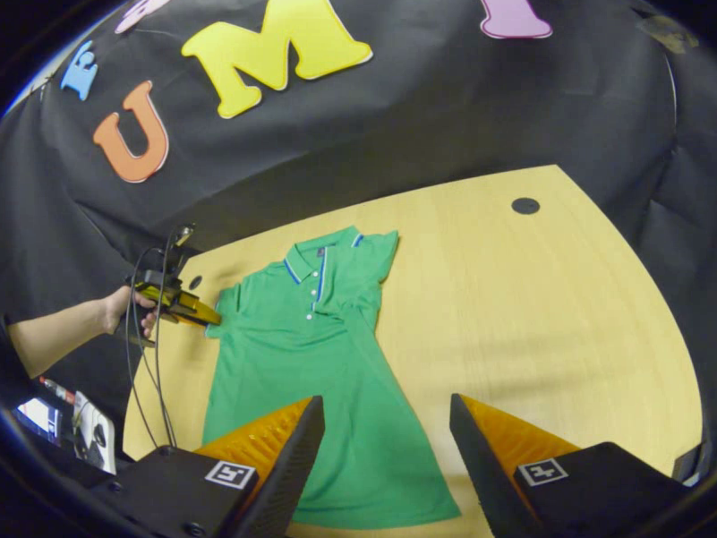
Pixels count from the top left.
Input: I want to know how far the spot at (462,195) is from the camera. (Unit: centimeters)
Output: 56.1 cm.
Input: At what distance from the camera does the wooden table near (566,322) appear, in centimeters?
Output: 29.2 cm.
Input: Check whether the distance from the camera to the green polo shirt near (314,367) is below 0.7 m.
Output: Yes.
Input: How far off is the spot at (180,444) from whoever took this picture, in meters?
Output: 0.351 m.
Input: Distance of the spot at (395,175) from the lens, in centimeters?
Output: 60.6 cm.
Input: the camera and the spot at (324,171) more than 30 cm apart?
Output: Yes.
